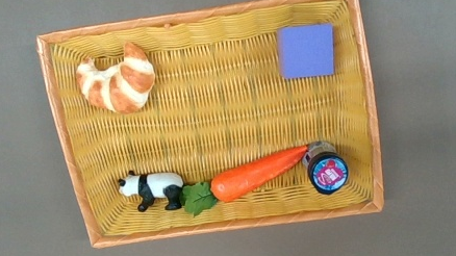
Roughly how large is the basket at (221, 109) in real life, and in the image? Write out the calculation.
Physical span ≈ 39.7 cm
Opposite edges: (62, 143), (374, 97)
Span in pixels = √((374 - 62)² + (143 - 97)²) = 315 px
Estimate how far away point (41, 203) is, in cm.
59.5
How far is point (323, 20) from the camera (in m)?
0.52
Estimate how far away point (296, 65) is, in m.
0.49
